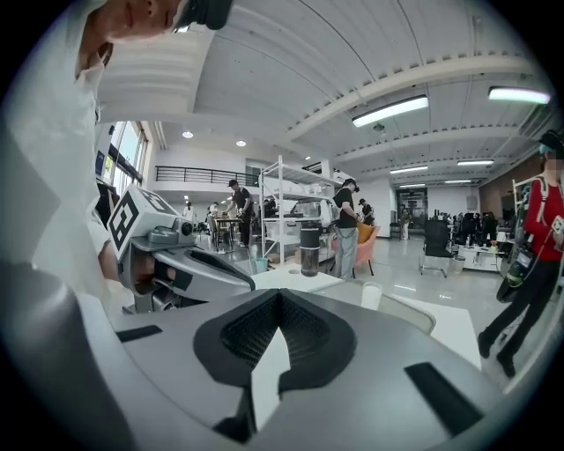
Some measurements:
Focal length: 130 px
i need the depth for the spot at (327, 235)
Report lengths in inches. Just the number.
130.9
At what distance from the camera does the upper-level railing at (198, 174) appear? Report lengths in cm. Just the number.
664.0
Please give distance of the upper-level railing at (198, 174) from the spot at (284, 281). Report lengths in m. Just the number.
8.243
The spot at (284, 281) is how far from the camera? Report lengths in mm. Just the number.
564
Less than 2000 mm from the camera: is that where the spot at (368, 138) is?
nope
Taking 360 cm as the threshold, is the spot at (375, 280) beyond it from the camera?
nope
